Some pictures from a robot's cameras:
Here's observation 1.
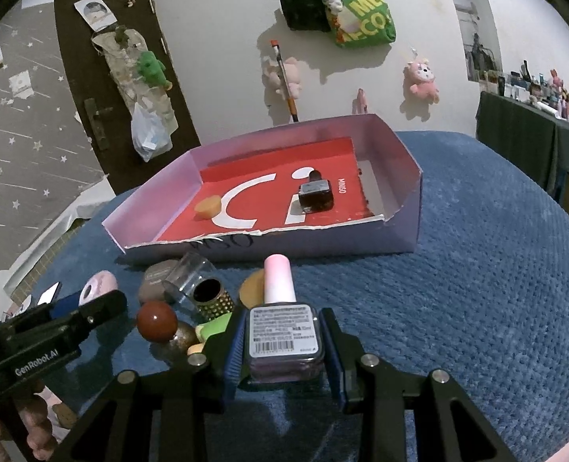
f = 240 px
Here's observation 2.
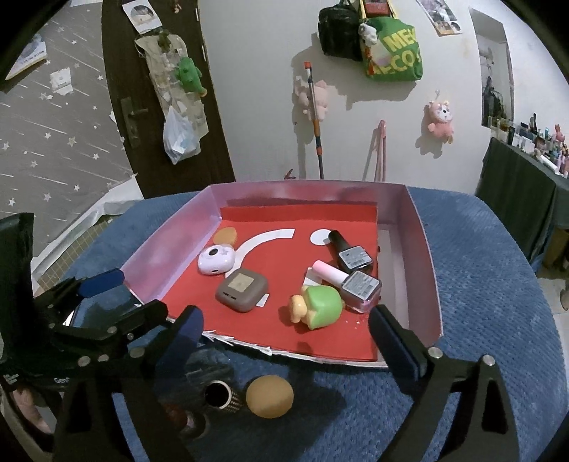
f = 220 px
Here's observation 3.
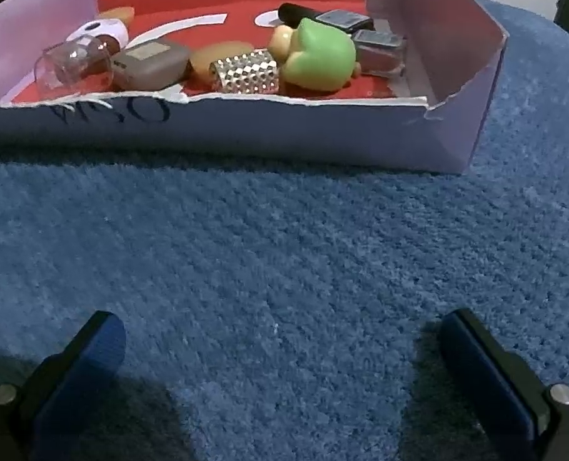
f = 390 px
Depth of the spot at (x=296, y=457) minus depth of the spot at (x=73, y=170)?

-74 mm.

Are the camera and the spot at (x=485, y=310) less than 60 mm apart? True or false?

False.

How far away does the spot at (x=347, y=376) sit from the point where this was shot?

105 mm.

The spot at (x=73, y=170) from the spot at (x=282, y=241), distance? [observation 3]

110 mm.

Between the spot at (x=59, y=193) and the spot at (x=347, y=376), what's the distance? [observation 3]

144 mm.

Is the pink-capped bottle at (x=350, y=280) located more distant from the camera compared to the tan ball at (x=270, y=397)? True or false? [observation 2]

True.

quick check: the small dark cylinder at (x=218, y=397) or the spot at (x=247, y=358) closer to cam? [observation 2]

The small dark cylinder at (x=218, y=397).

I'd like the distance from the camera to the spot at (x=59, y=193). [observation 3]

155 mm.

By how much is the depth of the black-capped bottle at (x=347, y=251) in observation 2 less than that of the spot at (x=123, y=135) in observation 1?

652 mm.

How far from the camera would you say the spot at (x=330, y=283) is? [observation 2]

224 mm.

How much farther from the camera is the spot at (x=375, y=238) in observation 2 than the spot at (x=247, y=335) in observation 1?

175 mm.

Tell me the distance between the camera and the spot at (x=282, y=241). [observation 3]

138 mm.

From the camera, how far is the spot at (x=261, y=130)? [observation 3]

145 mm.

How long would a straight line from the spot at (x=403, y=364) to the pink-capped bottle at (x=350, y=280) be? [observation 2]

139 mm.

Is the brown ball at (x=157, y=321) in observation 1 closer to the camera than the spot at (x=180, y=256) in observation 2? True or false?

True.

